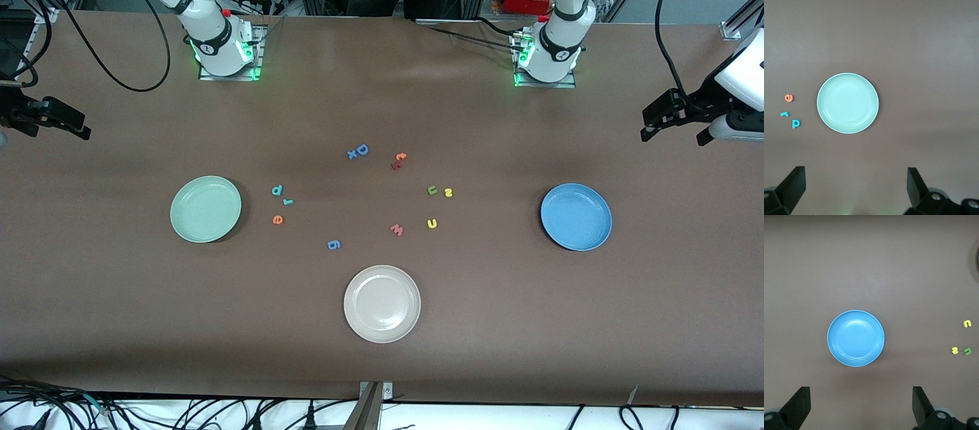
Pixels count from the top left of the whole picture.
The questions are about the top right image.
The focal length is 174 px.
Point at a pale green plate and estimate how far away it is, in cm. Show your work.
Position in the image: (848, 103)
Edges: (817, 103), (878, 103)
Span in pixels = 878 - 817 = 61 px
Physical span ≈ 20.0 cm
Depth = focal length × physical span / span in pixels = 174 × 20.0 / 61 = 57.0 cm
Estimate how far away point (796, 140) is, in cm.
61.4
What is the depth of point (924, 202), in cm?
10.0
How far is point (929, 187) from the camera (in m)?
0.641
